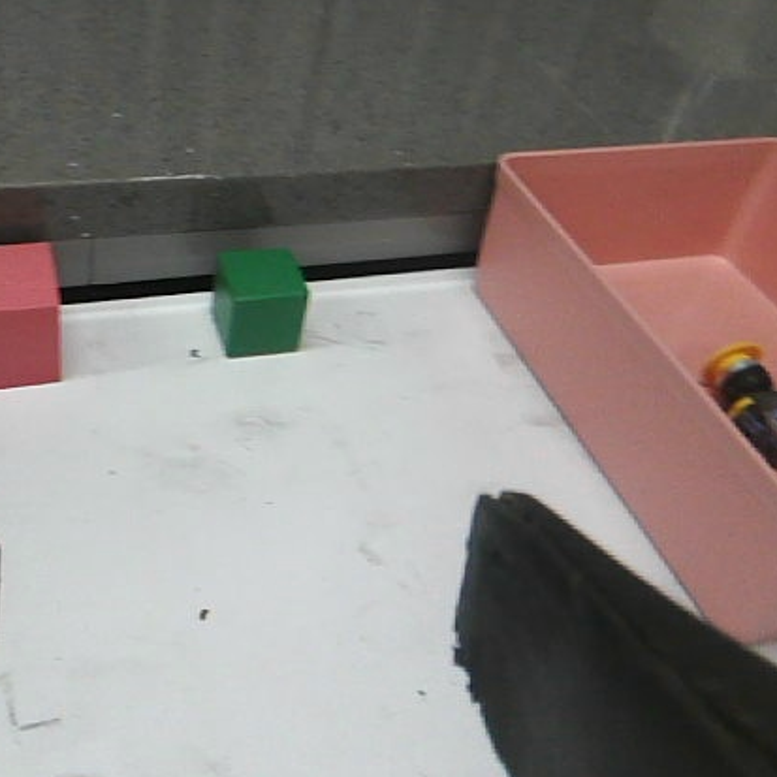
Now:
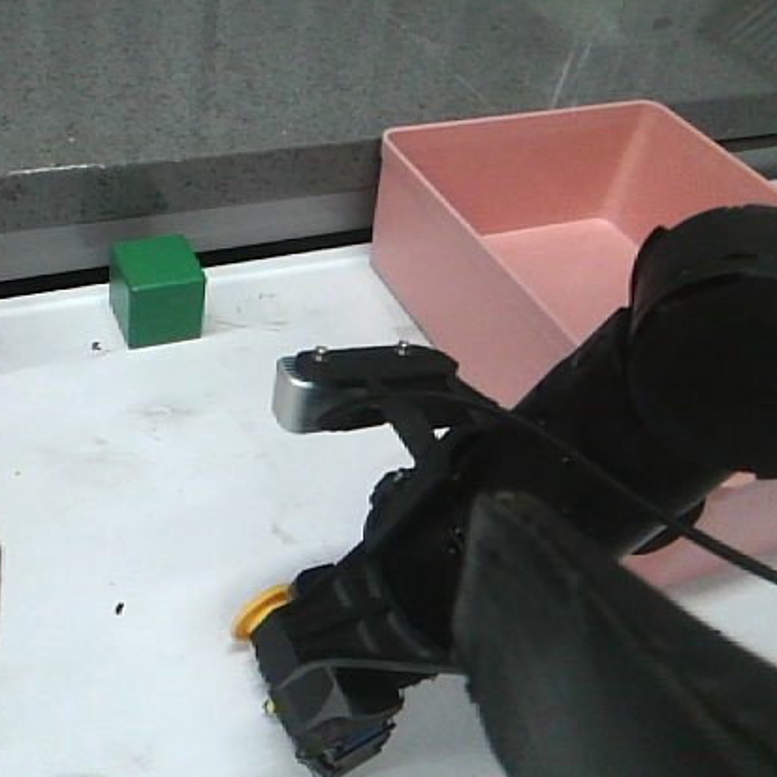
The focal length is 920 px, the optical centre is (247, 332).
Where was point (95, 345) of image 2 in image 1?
[194, 352]
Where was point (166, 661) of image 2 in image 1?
[247, 670]
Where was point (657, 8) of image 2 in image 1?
out of view
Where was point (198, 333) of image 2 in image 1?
[296, 347]
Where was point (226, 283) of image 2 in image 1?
[328, 298]
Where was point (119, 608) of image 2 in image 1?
[203, 614]
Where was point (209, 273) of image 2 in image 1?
[312, 288]
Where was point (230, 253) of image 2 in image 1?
[334, 268]
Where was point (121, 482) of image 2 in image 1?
[212, 489]
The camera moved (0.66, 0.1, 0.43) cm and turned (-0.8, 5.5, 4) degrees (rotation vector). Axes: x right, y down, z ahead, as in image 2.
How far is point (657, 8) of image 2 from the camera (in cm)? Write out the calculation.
Same point in image 1: out of view, so can't triangulate
Depth by eye ≈ 85.8 cm
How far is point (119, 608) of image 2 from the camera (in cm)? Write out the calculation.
Same point in image 1: (203, 614)
Lens distortion: small
Without the rotation = (203, 614) rotated by (0.8, -5.5, -4) degrees = (134, 608)
Shift in x = 134 - 119 = 15 px
Pixels from centre = 134 - 247 = -113 px
Depth = (focal length * move right - pixels from centre * move ahead) / shift = (920 * 0.66 - (-113) * 0.43) / 15 = (607.2 - (-48.59)) / 15 = 655.79 / 15 = 43.7 cm
